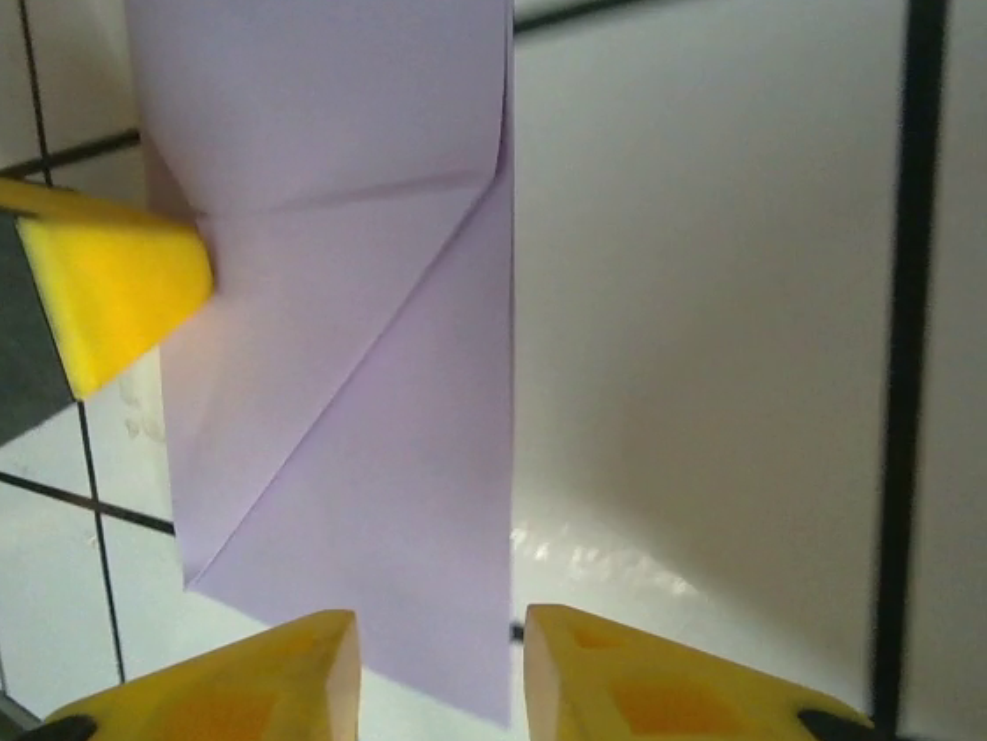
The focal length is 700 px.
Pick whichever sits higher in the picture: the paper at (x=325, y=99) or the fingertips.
the paper at (x=325, y=99)
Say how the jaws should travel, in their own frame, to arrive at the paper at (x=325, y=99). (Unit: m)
left 0.021 m, up 0.063 m, forward 0.071 m
